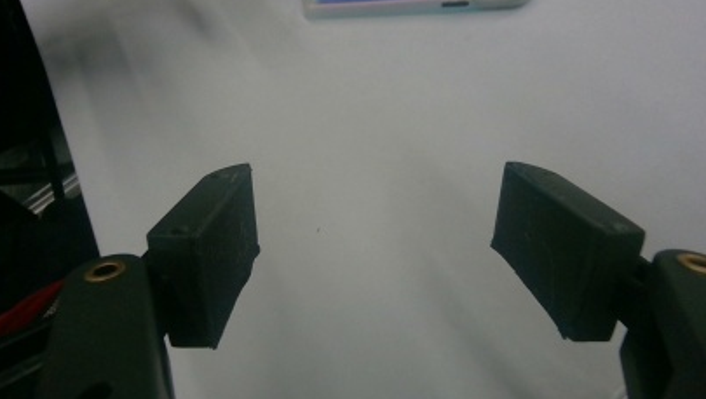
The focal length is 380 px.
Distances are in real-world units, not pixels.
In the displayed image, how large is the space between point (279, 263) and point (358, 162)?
0.066 meters

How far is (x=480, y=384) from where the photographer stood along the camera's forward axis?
145 mm

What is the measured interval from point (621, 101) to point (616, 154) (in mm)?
29

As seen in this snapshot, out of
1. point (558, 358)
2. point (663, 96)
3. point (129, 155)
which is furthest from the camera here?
point (129, 155)

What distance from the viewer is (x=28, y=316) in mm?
211

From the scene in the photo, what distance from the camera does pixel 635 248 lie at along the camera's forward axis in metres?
0.069

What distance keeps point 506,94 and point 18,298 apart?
1.081 ft

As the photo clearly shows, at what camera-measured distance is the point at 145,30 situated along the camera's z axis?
30.6 centimetres

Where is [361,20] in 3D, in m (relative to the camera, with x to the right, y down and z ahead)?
(0.006, -0.117, 0.245)

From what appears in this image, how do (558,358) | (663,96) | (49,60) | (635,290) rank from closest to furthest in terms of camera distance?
(635,290), (558,358), (663,96), (49,60)

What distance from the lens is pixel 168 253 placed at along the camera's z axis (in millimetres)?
69

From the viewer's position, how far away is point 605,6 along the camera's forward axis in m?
0.202

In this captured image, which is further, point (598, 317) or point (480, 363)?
point (480, 363)

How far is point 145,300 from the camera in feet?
0.201

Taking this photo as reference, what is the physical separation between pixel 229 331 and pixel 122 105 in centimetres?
19.5

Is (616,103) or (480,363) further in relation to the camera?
(616,103)

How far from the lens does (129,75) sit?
285mm

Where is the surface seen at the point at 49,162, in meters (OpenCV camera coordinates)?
(-0.978, -0.118, 1.202)

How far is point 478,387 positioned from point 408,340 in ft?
0.102

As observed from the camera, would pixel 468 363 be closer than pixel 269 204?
Yes

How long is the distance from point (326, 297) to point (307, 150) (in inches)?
3.24

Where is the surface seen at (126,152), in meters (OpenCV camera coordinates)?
(-0.152, -0.032, 0.251)

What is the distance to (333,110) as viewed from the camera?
21.9 centimetres
